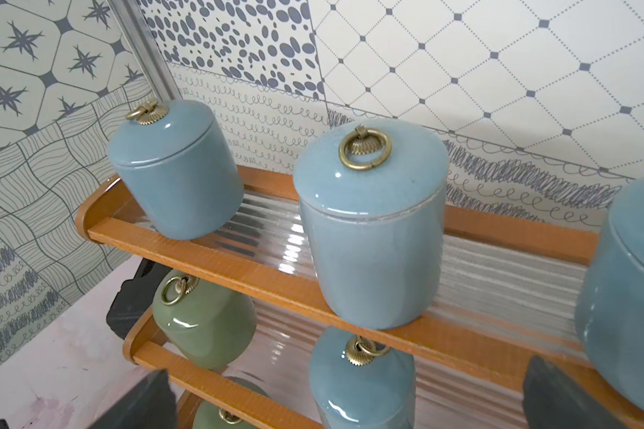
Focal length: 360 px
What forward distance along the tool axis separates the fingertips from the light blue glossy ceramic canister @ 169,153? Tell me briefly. Roughly 0.155 m ahead of the tips.
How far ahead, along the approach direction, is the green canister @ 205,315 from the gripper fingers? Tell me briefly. Approximately 0.161 m.
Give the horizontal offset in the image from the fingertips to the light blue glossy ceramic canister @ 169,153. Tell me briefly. Should be 0.117 m left.
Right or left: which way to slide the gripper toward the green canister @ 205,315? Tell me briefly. Should be left.
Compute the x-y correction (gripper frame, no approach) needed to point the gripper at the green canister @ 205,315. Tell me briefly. It's 0.120 m left and 0.144 m down.
